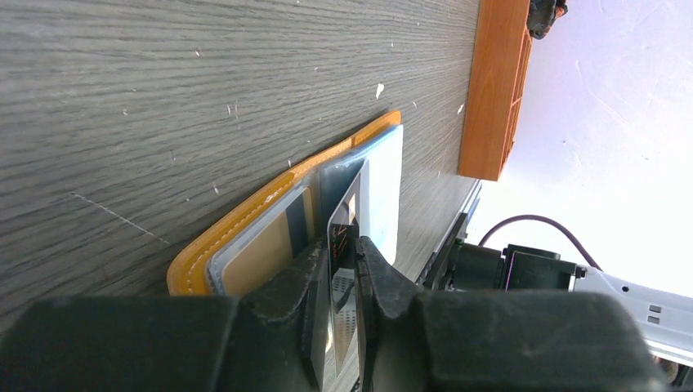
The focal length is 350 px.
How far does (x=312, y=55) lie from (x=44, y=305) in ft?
0.37

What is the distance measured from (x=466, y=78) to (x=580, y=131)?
0.35m

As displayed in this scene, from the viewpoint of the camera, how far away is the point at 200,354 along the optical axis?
31mm

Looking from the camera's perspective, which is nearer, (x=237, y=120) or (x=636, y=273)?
(x=237, y=120)

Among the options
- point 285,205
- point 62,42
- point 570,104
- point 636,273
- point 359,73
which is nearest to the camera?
point 62,42

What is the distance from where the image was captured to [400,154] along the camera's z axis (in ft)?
0.67

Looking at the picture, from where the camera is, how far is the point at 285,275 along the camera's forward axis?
96mm

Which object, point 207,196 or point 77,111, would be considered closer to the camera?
point 77,111

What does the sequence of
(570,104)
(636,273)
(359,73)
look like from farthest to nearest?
1. (636,273)
2. (570,104)
3. (359,73)

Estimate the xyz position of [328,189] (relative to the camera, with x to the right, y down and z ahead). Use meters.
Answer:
(-0.007, -0.003, 0.143)

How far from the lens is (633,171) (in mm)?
588

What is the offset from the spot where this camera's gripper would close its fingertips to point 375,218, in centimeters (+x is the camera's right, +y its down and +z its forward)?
(1.8, -0.7, 3.8)

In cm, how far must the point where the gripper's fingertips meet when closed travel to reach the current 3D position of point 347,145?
4.3

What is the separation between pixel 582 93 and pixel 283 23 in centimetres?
63.8

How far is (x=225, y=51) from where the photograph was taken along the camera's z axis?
9.3 cm

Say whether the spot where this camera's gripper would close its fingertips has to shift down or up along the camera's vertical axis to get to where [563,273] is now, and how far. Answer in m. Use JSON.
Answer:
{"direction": "down", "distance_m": 0.064}

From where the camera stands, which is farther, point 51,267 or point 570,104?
point 570,104

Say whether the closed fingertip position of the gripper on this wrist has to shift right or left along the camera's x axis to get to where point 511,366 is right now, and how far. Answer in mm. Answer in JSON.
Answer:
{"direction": "right", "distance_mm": 17}

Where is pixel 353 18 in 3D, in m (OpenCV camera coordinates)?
(0.003, -0.076, 0.149)

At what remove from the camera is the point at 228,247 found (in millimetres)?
95

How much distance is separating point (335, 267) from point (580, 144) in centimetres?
63.6

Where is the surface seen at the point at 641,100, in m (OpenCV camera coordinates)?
(0.464, -0.153, 0.548)

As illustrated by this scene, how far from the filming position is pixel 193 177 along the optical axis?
0.301 ft

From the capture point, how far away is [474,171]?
433 mm

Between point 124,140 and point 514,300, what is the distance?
0.257 feet

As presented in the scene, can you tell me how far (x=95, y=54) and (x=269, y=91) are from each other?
0.05 meters

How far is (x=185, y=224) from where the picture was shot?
92 mm
